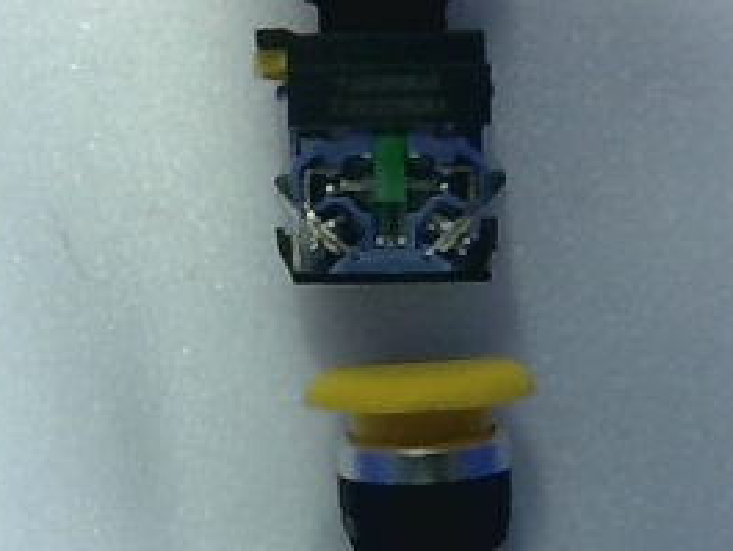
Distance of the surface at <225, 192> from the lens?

about 0.234m

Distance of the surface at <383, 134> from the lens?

about 0.211m

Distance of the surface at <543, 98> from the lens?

about 0.235m

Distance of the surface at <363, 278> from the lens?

about 0.210m

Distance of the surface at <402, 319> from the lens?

about 0.234m

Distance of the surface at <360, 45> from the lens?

about 0.209m

